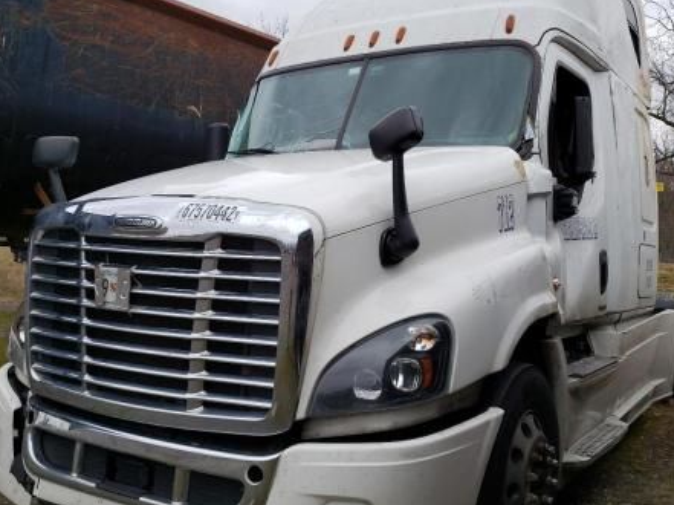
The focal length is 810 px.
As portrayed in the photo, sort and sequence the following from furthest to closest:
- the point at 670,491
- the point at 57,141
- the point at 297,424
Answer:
1. the point at 670,491
2. the point at 57,141
3. the point at 297,424

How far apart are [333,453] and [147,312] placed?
0.84 m

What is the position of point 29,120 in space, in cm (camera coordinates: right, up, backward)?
(-314, 135, -837)

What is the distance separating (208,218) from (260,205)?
182mm

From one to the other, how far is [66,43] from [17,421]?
5.95m

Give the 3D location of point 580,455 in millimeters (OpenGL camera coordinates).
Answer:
(1211, -1009, -3965)

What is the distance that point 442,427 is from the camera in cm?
284

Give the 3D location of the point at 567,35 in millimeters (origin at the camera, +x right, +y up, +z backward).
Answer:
(1254, 1174, -4356)

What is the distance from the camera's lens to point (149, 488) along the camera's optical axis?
2.86m

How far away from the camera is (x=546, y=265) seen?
369cm

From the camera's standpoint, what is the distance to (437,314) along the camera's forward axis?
277 centimetres

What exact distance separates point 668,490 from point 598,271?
134 centimetres

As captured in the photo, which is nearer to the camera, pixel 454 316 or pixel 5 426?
pixel 454 316

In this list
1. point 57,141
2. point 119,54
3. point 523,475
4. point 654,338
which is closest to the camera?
point 523,475

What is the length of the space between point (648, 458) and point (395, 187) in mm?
3484

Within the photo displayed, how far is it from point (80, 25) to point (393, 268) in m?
6.64

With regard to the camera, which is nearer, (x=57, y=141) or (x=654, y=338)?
(x=57, y=141)

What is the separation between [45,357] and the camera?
3294mm

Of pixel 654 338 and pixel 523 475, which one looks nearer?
pixel 523 475

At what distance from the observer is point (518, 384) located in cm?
322

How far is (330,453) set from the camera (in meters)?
2.59

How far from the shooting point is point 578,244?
4380 millimetres

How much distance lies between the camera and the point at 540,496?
3.40 m
